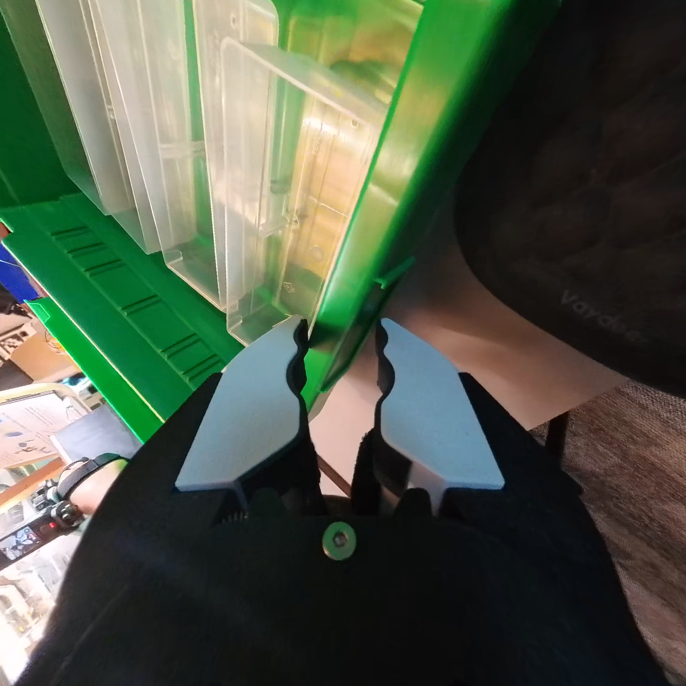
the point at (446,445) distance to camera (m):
0.070
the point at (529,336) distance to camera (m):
0.116
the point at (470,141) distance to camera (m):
0.078
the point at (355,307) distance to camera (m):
0.103
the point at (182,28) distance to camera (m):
0.135
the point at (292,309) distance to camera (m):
0.188
